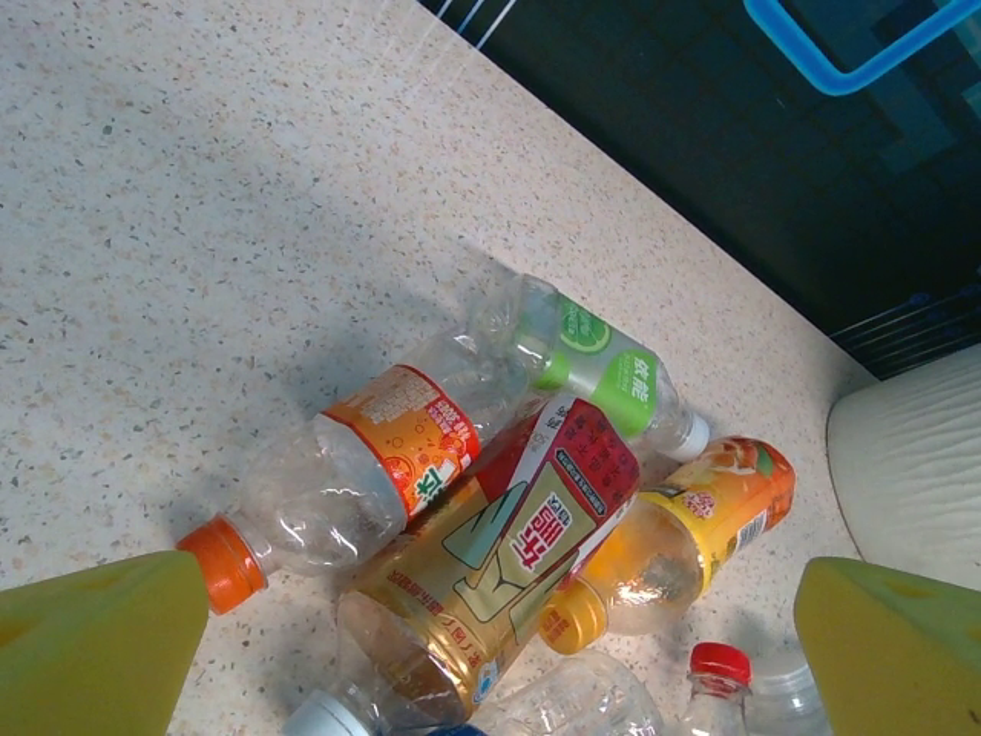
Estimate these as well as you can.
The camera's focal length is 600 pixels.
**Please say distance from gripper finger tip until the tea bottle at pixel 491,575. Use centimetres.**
13.1

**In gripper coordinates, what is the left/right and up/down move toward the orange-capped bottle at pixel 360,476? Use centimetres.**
left 5.0; down 6.1

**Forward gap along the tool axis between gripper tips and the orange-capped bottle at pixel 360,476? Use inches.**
4.2

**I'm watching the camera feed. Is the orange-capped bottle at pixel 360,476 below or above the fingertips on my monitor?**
above

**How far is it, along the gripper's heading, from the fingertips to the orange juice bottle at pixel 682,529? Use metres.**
0.162

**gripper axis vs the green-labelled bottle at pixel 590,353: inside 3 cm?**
no

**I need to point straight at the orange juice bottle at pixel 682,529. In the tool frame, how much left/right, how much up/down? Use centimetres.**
right 9.2; down 13.5

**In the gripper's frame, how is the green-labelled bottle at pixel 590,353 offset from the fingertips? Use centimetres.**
right 4.7; down 6.1; forward 21.1

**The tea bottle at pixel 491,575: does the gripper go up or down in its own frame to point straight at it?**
down

